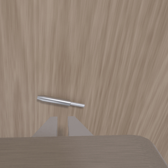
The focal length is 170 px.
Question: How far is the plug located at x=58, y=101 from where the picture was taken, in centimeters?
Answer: 19.3 centimeters

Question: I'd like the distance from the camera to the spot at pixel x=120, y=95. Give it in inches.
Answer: 8.1 inches

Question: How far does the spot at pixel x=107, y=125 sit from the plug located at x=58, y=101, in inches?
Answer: 3.0 inches

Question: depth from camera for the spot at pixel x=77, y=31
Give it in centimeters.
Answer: 17.0 centimeters

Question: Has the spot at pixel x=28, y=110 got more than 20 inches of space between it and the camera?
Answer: nope

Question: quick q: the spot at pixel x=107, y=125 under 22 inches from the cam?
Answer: yep

